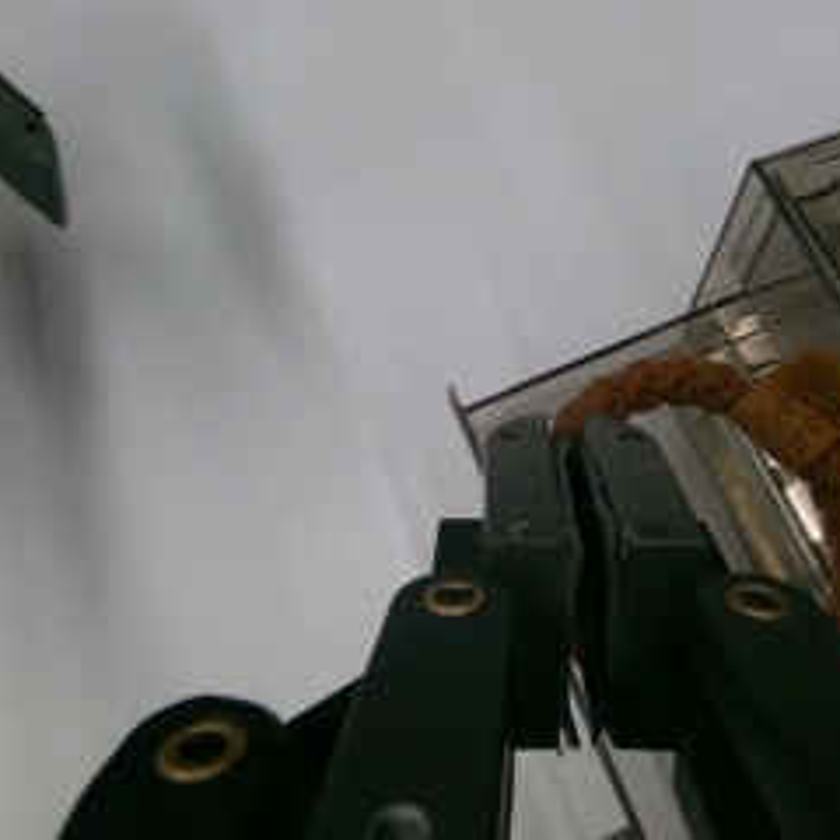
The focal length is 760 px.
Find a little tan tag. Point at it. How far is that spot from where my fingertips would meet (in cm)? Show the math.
Where the fingertips would meet: pixel (545, 464), depth ≈ 11.2 cm
Little tan tag: pixel (803, 404), depth ≈ 8.7 cm
Forward = object depth - fingertip depth = 8.7 - 11.2 = -2.5 cm
Right of the fingertips ≈ 2.8 cm
Down from the fingertips ≈ -0.8 cm
Distance = √(forward² + right² + down²) = √((-2.5)² + 2.8² + (-0.8)²) = 3.8 cm
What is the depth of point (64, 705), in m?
0.213
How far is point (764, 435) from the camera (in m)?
0.089
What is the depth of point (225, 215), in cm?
27.0
